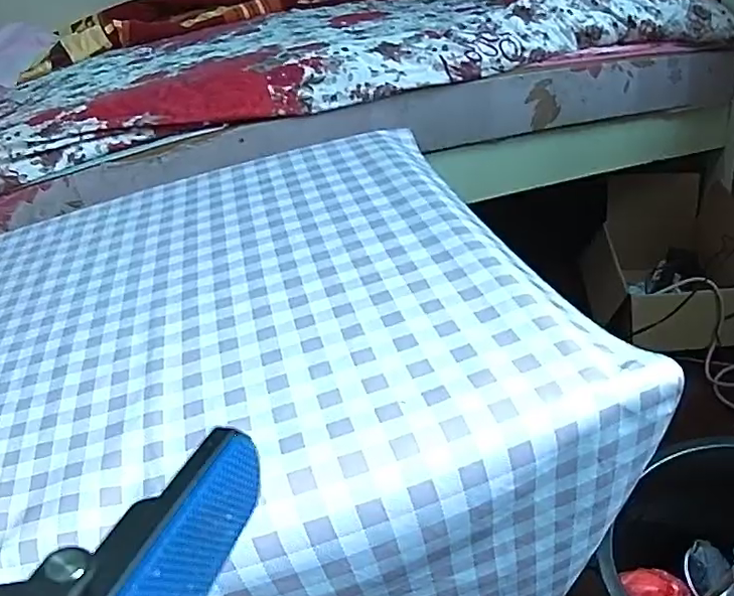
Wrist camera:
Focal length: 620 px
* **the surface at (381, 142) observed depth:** 72.4cm
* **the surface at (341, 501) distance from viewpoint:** 31.2cm
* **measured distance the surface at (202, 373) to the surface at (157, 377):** 3.7cm
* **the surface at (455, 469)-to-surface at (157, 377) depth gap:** 10.1cm
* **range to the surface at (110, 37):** 138.7cm
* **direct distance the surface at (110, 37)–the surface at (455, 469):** 148.5cm
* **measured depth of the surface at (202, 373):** 41.5cm
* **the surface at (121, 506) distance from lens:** 32.1cm
